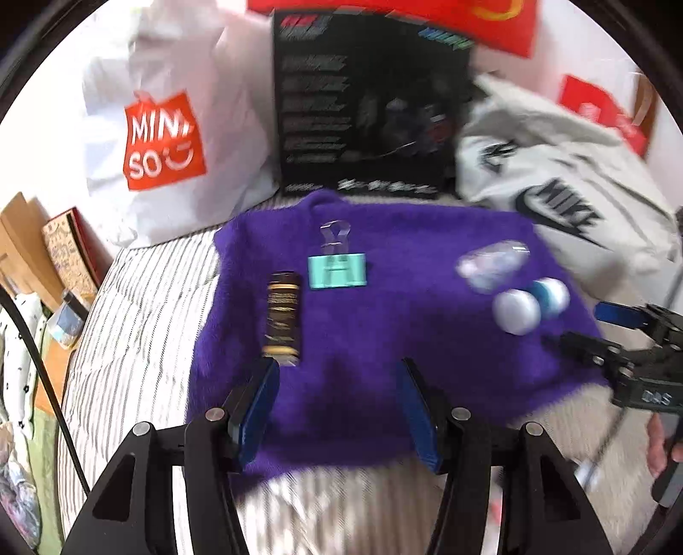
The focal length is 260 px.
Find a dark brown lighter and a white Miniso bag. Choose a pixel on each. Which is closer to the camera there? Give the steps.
Dark brown lighter: at (283, 330), depth ~ 18.0 cm
White Miniso bag: at (176, 145), depth ~ 15.6 cm
Depths: 15.6 < 18.0
Closer to the camera: white Miniso bag
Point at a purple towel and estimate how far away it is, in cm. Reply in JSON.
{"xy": [337, 413], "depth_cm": 15.6}
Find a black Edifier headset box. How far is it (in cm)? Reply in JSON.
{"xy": [371, 91], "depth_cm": 20.3}
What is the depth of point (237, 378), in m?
0.144
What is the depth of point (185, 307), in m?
0.207
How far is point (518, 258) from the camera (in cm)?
21.4
